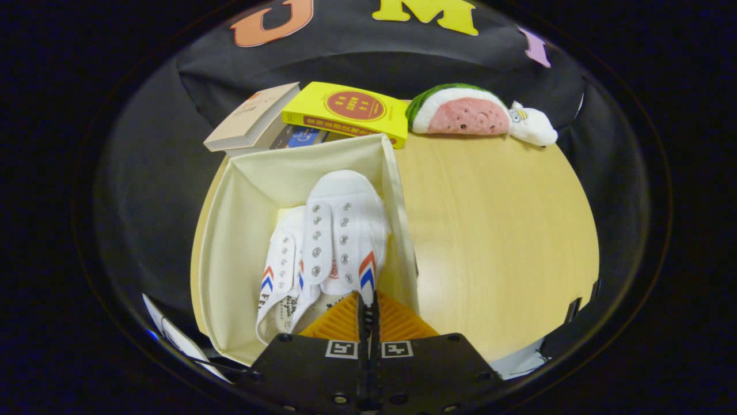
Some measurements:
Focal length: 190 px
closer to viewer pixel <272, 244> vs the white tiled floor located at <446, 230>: no white tiled floor in this image
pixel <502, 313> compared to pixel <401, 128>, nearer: pixel <502, 313>
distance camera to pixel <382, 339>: 74 mm
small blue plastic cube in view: 0
